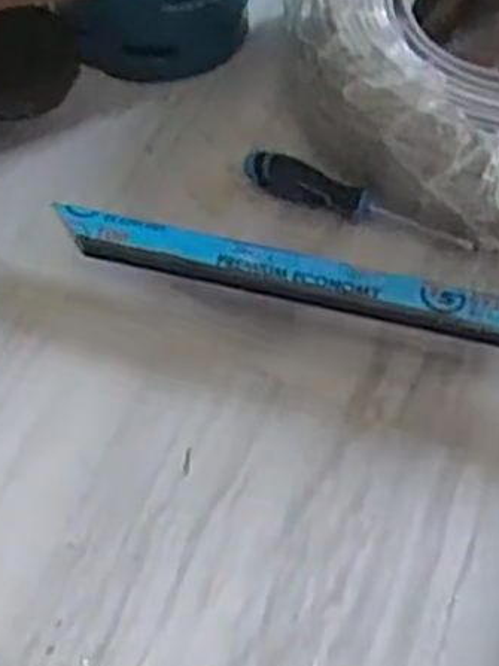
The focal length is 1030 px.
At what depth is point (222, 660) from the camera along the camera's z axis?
0.661 metres

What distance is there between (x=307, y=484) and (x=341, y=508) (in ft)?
0.091

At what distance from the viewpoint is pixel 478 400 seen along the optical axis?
801 mm

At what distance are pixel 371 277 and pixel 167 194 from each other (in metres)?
0.204

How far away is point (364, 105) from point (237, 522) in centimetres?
34.7

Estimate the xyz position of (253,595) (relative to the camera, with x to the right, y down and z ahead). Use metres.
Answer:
(0.002, 0.167, 0.690)

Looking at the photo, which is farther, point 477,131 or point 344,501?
point 477,131

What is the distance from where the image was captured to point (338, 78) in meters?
0.855

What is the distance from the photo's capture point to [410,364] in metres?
0.818

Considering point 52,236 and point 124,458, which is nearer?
point 124,458

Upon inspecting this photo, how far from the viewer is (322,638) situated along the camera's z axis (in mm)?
680

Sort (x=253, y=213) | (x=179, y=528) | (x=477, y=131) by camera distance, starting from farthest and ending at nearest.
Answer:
(x=253, y=213), (x=477, y=131), (x=179, y=528)

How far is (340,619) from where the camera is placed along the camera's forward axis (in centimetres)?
68.9

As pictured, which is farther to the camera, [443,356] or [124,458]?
[443,356]

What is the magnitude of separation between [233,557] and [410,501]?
13.1 centimetres

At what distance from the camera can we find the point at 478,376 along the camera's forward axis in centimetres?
80.1

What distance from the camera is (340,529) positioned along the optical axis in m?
0.720

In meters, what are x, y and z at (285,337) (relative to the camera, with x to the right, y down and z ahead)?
(0.029, 0.003, 0.839)

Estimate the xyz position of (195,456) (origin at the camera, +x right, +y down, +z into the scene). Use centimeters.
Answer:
(-3.8, 8.5, 73.4)

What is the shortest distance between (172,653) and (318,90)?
47.5cm

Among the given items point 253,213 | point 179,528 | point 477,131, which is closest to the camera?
point 179,528

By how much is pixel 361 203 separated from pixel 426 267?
78 mm

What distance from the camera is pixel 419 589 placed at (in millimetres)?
704
